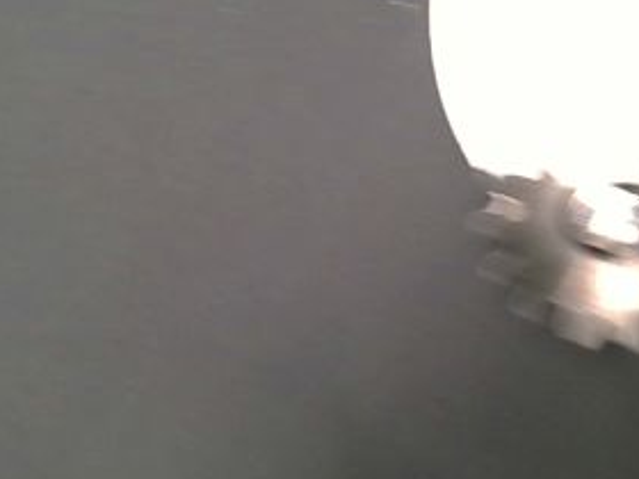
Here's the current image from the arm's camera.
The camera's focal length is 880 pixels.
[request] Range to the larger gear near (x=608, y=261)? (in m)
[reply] 0.201m
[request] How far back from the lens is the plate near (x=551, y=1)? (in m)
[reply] 0.197m
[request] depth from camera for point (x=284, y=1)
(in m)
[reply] 0.220m
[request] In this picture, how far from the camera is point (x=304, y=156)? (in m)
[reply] 0.223m
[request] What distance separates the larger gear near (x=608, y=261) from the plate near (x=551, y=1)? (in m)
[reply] 0.061m
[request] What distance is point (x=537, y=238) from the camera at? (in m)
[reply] 0.207m
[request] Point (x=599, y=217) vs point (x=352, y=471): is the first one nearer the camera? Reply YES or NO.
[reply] YES
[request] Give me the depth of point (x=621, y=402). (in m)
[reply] 0.208m
